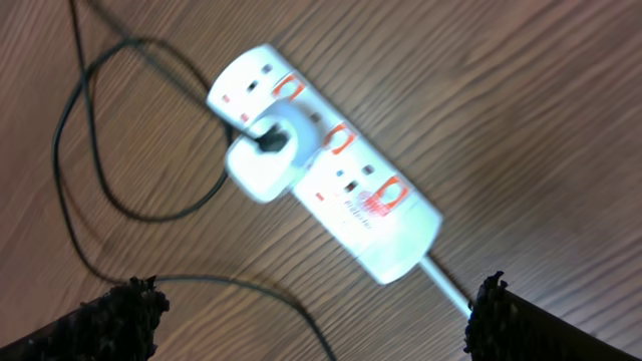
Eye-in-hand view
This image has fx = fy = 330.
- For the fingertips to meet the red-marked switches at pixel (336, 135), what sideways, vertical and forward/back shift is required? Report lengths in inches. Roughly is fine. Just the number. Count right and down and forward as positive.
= [0, 0, 6]
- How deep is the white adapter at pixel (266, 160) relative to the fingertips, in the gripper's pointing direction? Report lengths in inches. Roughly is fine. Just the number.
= 5
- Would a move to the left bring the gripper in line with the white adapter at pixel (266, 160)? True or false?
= true
